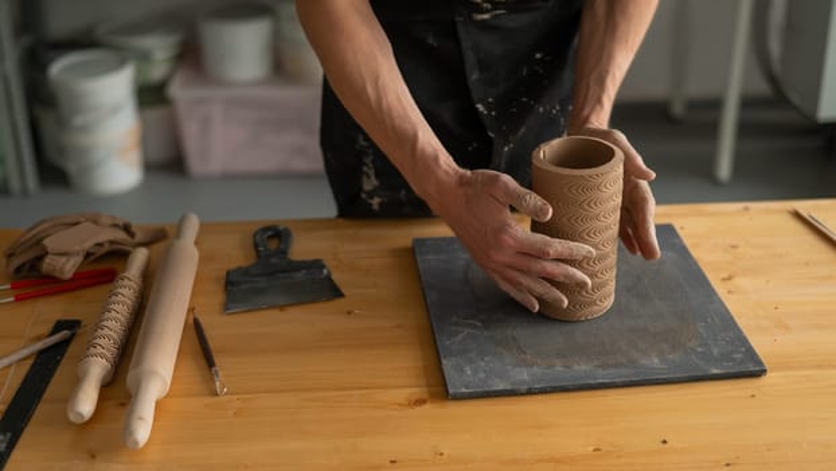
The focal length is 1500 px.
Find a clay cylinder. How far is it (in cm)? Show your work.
Pixel: (582, 215)
Edge pixels: (575, 136), (589, 318)
Size in pixels = sqrt((589 - 575)**2 + (318 - 136)**2) = 183 px
True size ~ 21.1 cm
Distance = focal length * true size / size in pixels = 1500 * 21.1 / 183 = 173.0 cm
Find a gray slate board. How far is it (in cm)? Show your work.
Pixel: (582, 351)
Edge pixels: (432, 322), (743, 335)
Size in pixels = sqrt((743 - 432)**2 + (335 - 322)**2) = 311 px
True size ~ 36.5 cm
Distance = focal length * true size / size in pixels = 1500 * 36.5 / 311 = 176.0 cm
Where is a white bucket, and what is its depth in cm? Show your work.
Pixel: (104, 154)
Edge pixels: (70, 182), (140, 124)
Size in pixels = sqrt((140 - 70)**2 + (182 - 124)**2) = 91 px
True size ~ 23.6 cm
Distance = focal length * true size / size in pixels = 1500 * 23.6 / 91 = 389.0 cm
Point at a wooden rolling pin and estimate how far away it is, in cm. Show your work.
Pixel: (161, 331)
Edge pixels: (132, 447), (191, 213)
Size in pixels = sqrt((191 - 132)**2 + (447 - 213)**2) = 241 px
True size ~ 27.9 cm
Distance = focal length * true size / size in pixels = 1500 * 27.9 / 241 = 173.7 cm
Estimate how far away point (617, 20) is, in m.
2.078
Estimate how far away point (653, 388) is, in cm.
167.5
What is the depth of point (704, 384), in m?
1.683
